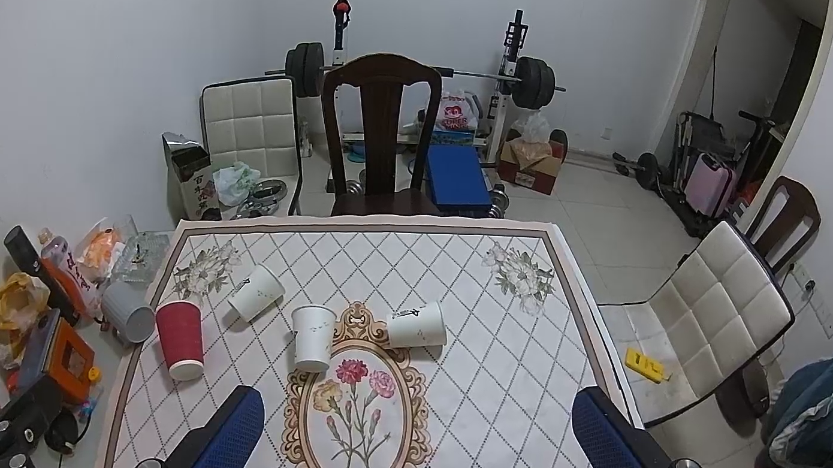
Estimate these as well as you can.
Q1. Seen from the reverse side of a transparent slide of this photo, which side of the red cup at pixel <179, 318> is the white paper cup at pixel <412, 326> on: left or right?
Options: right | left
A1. left

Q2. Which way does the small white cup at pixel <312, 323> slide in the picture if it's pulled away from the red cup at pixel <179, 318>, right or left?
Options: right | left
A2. right

